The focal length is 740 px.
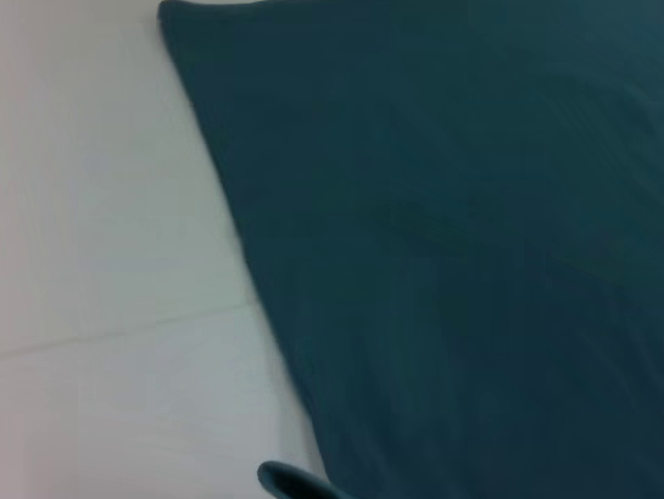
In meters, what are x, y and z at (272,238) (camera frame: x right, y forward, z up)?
(-0.032, 0.397, 0.006)

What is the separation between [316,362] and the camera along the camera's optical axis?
34.3cm

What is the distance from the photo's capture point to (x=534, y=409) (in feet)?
1.09

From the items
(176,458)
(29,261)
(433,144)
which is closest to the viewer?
(176,458)

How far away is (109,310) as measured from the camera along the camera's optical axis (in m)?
0.36

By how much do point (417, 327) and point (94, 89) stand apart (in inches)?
10.67

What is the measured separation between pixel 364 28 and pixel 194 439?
347mm

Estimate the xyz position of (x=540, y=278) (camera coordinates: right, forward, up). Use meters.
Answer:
(0.107, 0.390, -0.015)

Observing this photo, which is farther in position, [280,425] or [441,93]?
[441,93]

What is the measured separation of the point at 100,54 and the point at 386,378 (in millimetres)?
318

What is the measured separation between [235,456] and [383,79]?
11.44 inches

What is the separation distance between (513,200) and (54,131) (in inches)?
10.93

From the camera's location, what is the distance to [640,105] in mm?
505

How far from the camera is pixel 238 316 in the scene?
14.21 inches

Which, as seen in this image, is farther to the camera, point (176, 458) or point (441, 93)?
point (441, 93)

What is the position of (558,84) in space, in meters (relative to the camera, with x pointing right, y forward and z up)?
(0.154, 0.516, 0.113)

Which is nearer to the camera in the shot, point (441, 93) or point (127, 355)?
point (127, 355)

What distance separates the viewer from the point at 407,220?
41.4 centimetres

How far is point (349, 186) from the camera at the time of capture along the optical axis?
1.408 feet

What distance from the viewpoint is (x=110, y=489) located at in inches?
11.66

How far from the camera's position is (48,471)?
29.9 centimetres

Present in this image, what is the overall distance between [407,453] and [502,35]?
35.6 centimetres

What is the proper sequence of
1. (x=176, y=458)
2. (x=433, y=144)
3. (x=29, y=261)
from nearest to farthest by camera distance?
(x=176, y=458) → (x=29, y=261) → (x=433, y=144)
